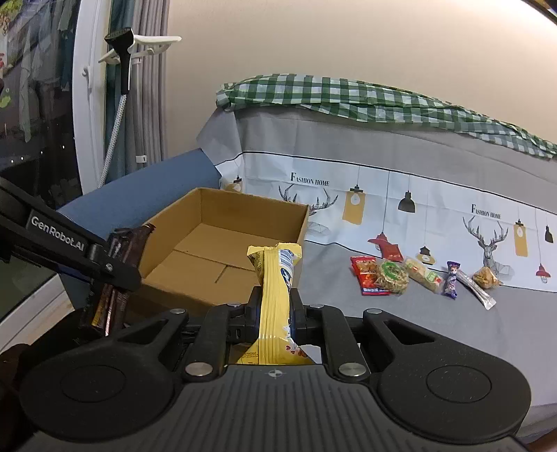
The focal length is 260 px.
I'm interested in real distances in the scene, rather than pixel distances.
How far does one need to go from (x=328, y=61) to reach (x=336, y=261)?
0.730 m

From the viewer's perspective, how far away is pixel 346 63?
78.6 centimetres

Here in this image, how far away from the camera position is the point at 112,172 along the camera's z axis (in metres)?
0.887

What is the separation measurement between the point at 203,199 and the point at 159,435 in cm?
62.7

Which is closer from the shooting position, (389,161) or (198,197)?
(198,197)

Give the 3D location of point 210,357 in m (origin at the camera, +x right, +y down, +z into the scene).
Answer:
(-0.017, 0.033, 0.062)

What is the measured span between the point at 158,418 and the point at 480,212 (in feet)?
2.973

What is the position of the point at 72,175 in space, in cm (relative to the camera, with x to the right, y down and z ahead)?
(-101.2, -28.3, 98.5)

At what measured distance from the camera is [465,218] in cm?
65.1

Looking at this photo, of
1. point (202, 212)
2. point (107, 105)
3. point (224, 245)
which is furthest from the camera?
point (107, 105)

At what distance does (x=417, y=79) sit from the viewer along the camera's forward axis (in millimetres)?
728

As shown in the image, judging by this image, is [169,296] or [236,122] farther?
[236,122]

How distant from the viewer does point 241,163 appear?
31.41 inches

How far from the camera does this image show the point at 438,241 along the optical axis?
0.654m

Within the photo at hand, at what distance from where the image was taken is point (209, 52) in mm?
903

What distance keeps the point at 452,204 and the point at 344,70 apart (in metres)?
0.603

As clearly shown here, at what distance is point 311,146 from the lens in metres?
0.795

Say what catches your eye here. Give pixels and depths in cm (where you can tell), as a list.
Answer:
- garment steamer hose [118,115]: 73.8 cm
- black cracker packet [119,304]
- green checked cloth [348,97]: 72.0 cm
- yellow snack packet [275,296]: 11.2 cm
